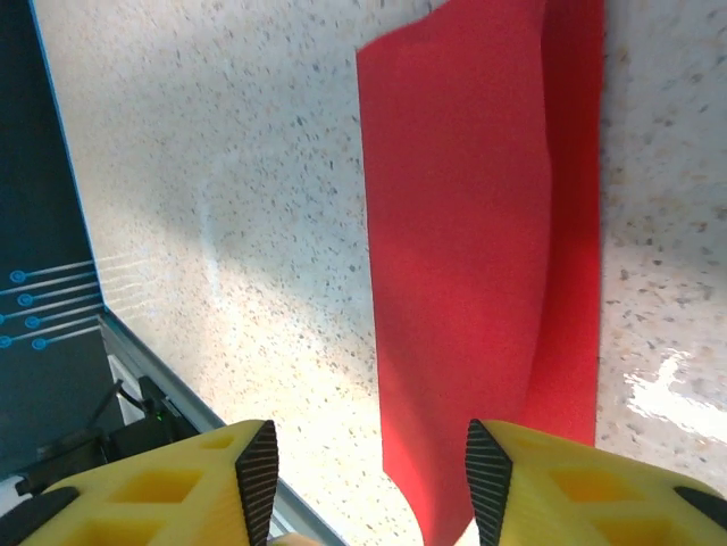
axial distance tip to the sheet at (467,228) (centimeters) = 8
the sheet at (467,228) horizontal side vs hand = right
